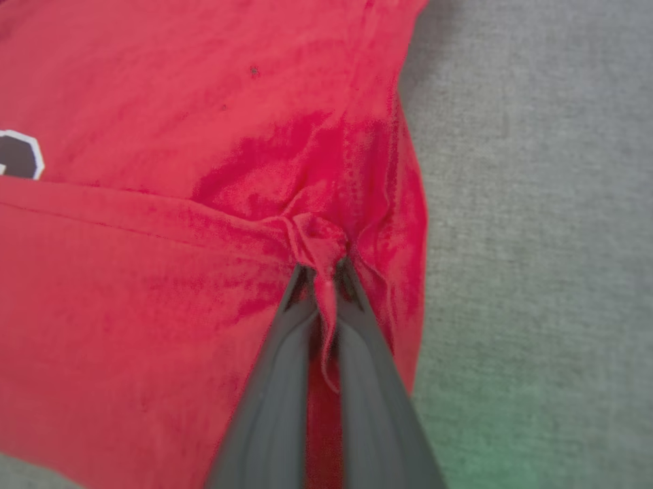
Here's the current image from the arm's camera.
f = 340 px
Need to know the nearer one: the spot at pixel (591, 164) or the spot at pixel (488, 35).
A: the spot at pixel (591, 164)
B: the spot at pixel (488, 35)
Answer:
A: the spot at pixel (591, 164)
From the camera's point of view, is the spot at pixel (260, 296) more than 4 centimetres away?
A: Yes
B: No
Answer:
A: Yes
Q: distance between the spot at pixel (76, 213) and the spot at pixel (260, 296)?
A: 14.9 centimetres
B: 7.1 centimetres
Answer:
B: 7.1 centimetres
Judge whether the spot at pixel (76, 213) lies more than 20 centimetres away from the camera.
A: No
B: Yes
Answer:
A: No
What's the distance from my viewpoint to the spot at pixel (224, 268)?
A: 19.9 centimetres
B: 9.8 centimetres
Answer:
B: 9.8 centimetres
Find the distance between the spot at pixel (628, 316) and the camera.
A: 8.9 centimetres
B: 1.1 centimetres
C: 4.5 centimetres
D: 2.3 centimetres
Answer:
A: 8.9 centimetres
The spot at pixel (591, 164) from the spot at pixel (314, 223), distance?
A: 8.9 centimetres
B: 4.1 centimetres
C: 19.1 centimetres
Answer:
A: 8.9 centimetres
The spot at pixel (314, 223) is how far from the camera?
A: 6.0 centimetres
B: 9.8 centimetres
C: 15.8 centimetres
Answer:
B: 9.8 centimetres
